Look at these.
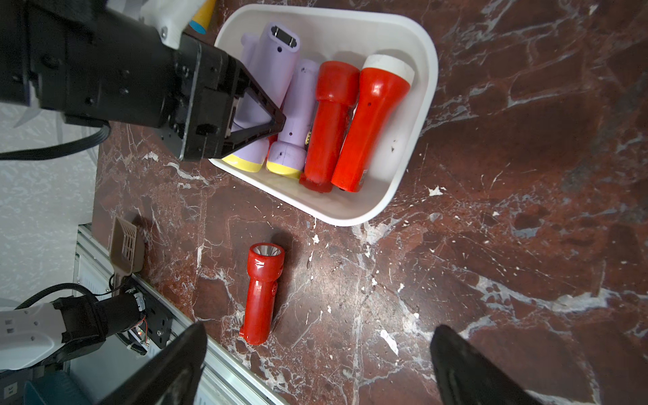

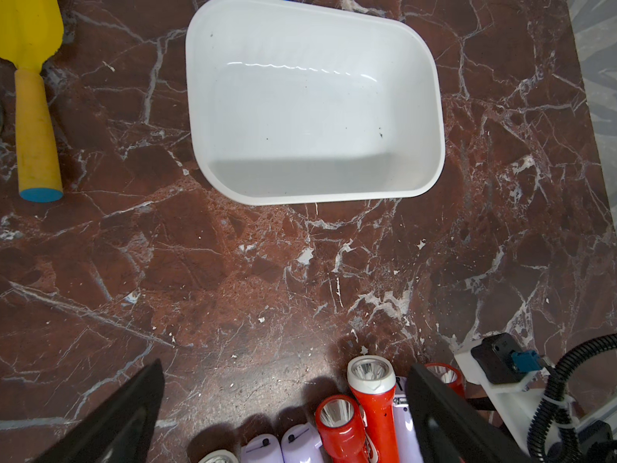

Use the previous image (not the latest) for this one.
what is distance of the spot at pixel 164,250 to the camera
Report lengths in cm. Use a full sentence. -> As far as I can tell, the spot at pixel 164,250 is 43.1 centimetres from the camera.
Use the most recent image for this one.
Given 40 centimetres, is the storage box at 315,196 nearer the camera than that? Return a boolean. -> True
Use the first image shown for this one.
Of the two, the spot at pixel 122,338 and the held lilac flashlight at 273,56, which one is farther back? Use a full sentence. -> Of the spot at pixel 122,338 and the held lilac flashlight at 273,56, the more distant from the viewpoint is the spot at pixel 122,338.
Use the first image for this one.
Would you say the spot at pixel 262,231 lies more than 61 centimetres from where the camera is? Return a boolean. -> False
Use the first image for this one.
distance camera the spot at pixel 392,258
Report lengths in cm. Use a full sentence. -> The spot at pixel 392,258 sits 24.7 centimetres from the camera.
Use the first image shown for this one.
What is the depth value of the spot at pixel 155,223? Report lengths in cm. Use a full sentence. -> The camera sees the spot at pixel 155,223 at a depth of 44.0 centimetres.
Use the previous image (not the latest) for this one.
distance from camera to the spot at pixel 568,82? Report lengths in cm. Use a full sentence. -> The z-distance from the camera to the spot at pixel 568,82 is 18.2 centimetres.
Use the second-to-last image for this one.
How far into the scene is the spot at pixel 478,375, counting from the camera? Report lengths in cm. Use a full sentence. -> The distance between the lens and the spot at pixel 478,375 is 6.8 centimetres.
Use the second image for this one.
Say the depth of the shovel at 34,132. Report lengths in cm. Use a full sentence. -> The distance from the camera to the shovel at 34,132 is 18.1 centimetres.
